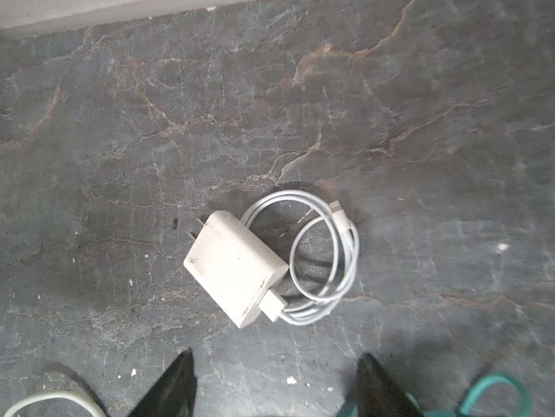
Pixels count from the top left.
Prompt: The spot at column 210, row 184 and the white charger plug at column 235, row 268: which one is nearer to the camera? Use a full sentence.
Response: Depth-wise, of the spot at column 210, row 184 and the white charger plug at column 235, row 268, the nearer is the white charger plug at column 235, row 268.

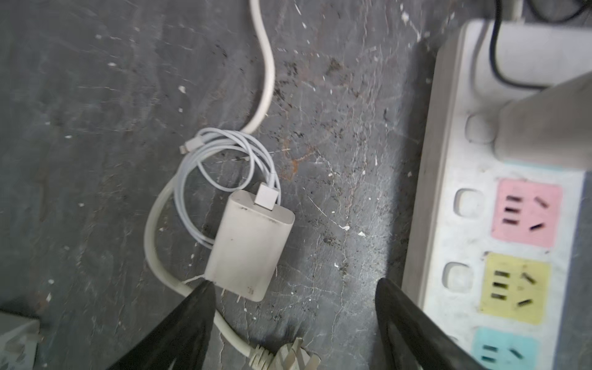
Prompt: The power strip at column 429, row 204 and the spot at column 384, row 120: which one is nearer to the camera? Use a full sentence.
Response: Depth-wise, of the power strip at column 429, row 204 and the spot at column 384, row 120, the nearer is the power strip at column 429, row 204.

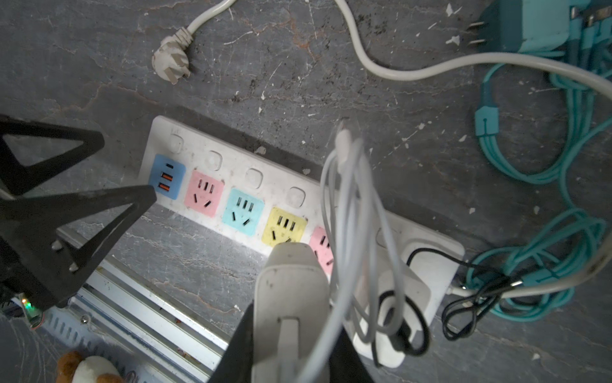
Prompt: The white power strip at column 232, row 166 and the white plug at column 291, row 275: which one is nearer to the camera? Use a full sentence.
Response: Depth-wise, of the white power strip at column 232, row 166 and the white plug at column 291, row 275, the nearer is the white plug.

